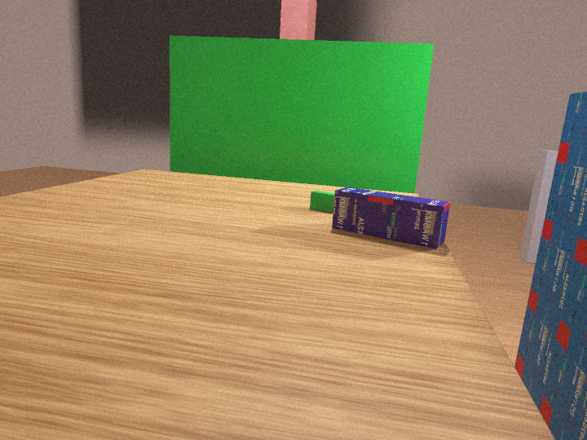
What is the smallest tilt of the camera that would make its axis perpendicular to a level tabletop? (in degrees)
77
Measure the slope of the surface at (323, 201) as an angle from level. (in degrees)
90
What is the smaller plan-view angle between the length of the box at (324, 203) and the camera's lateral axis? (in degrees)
33
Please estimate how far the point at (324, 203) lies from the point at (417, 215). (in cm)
23
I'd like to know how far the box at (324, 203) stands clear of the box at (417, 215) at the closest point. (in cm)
7
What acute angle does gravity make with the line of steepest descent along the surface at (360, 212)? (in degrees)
0
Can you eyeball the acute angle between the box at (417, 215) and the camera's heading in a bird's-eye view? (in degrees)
60
